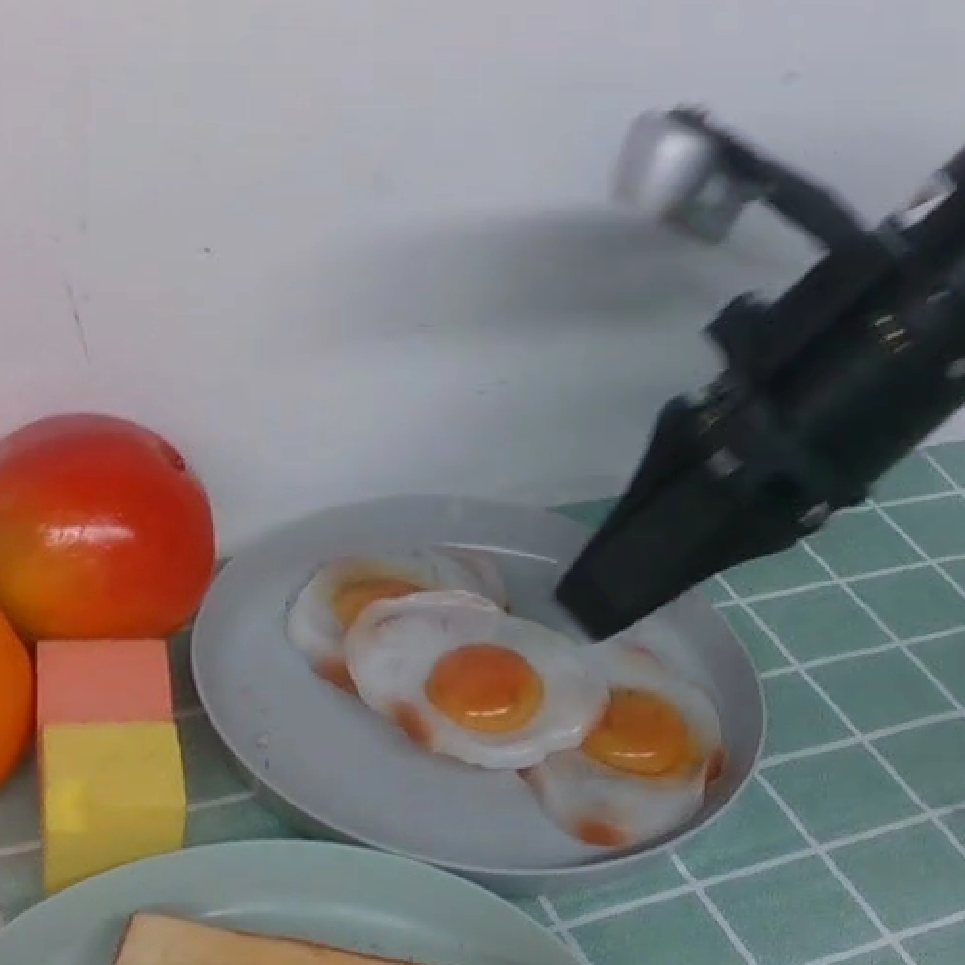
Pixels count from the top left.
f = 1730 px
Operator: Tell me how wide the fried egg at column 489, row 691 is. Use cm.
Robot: about 9.1cm
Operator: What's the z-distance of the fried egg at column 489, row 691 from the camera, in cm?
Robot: about 57.0cm
